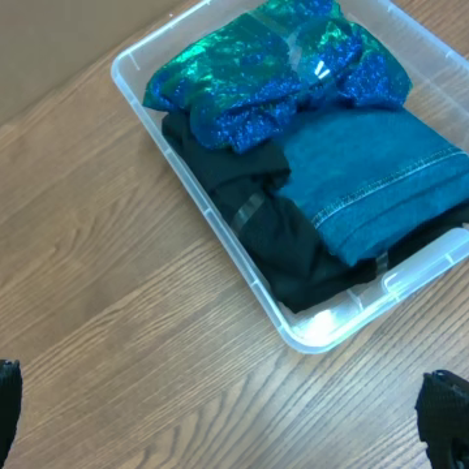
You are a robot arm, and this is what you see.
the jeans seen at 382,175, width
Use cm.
15.2 cm
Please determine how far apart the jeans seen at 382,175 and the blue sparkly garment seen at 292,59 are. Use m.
0.140 m
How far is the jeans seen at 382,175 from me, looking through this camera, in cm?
39.1 cm
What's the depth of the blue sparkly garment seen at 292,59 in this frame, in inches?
16.0 in
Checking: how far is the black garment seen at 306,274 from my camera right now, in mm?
393 mm
